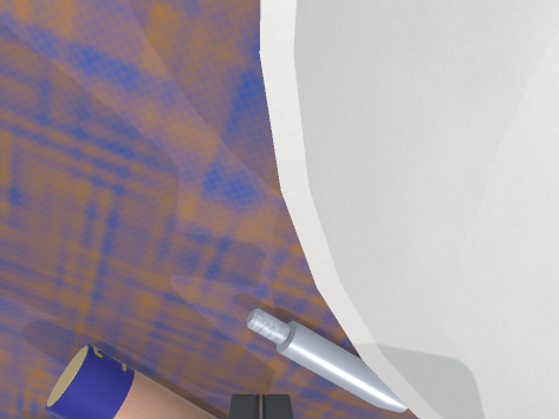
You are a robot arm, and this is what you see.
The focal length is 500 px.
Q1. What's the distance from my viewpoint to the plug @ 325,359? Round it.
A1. 0.13 m

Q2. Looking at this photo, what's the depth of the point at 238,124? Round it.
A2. 0.10 m

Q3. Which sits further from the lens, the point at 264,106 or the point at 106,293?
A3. the point at 106,293

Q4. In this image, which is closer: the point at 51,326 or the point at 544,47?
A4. the point at 544,47

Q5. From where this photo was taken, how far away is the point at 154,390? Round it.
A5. 0.15 m

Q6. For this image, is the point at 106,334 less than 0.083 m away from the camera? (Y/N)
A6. N

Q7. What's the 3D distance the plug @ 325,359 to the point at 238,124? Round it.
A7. 0.06 m

